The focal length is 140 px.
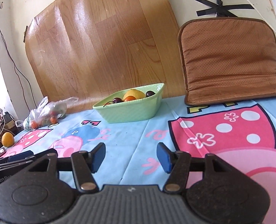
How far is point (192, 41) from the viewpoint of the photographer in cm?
37.2

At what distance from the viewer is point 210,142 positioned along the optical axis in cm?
18.3

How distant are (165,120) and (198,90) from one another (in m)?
0.19

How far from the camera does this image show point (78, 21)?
0.44m

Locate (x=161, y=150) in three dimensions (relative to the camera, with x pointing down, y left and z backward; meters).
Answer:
(0.031, -0.019, -0.111)

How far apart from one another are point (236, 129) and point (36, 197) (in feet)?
0.80

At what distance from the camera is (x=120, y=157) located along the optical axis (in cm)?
21.4

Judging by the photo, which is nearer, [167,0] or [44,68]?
[167,0]

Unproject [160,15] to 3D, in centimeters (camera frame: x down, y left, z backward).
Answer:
(-29.1, -7.1, -35.6)

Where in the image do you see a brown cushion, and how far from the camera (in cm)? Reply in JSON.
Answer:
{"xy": [231, 64], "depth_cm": 35.8}

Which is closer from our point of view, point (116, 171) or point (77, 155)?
point (77, 155)

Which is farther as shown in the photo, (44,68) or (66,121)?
(44,68)

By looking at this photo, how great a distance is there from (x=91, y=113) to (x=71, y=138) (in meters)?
0.17

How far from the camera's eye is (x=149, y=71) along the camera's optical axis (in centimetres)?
47.3

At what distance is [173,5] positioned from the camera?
34.4cm

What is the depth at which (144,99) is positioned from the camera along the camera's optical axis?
288mm

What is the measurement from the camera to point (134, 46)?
0.44m

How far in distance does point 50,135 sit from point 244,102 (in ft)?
1.78
